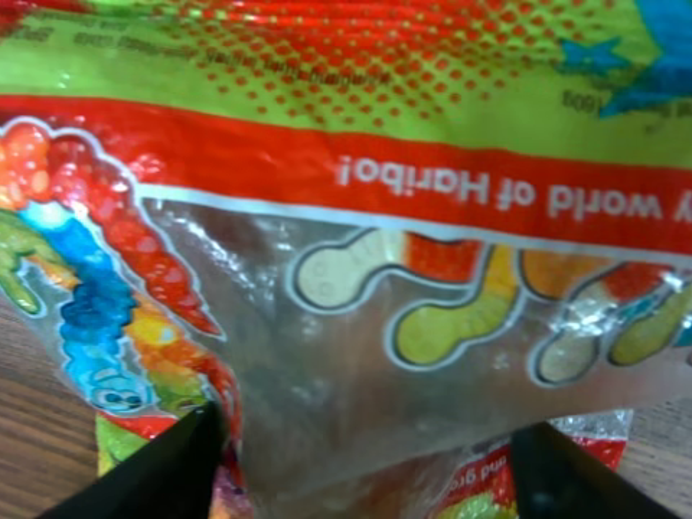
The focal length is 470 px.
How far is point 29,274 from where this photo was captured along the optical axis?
0.07 metres

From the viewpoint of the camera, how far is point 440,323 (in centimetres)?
6.2

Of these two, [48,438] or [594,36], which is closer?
[594,36]

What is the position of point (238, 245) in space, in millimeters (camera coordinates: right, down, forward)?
(-14, -2, 61)

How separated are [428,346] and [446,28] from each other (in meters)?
0.04

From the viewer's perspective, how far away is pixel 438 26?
65 millimetres

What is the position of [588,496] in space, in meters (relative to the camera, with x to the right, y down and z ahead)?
(0.032, 0.032, 0.061)

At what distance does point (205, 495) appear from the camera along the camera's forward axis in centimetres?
8.6

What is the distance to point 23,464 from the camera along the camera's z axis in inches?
5.35

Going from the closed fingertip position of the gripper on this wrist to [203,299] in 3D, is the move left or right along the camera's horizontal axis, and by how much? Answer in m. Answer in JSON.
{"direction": "left", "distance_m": 0.023}

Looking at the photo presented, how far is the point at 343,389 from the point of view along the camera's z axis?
6.8cm

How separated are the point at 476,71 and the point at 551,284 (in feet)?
0.10

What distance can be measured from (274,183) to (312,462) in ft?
0.15

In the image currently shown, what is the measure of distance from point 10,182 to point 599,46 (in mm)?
80

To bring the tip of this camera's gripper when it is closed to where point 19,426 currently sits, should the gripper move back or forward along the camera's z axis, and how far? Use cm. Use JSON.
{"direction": "forward", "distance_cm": 3.4}

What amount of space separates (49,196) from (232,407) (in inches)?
1.68

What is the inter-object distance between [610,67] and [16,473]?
17.5 cm

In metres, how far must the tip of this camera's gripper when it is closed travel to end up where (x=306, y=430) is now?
0.03

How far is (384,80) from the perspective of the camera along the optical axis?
60 mm

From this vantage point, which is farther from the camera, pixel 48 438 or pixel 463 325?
pixel 48 438

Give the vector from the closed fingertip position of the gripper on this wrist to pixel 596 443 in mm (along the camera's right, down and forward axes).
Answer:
(49, 4, 1)

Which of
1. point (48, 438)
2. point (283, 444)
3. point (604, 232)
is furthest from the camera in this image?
point (48, 438)

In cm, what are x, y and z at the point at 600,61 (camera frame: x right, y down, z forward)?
(3.4, -2.7, 6.1)

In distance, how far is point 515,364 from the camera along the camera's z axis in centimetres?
6.4

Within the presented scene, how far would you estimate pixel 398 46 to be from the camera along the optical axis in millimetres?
63

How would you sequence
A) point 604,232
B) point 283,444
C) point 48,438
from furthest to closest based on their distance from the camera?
point 48,438, point 283,444, point 604,232

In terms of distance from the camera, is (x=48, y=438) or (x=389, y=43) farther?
(x=48, y=438)
